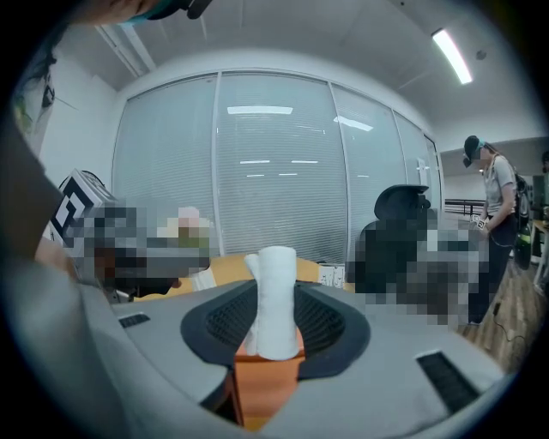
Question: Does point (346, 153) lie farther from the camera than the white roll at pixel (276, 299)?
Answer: yes

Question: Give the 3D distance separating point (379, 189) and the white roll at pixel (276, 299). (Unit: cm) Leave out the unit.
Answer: 165.6

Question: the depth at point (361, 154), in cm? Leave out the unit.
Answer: 112.6

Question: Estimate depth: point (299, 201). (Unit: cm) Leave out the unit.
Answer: 103.9

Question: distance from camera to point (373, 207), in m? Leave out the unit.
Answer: 1.197

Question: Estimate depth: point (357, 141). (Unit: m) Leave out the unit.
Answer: 1.108

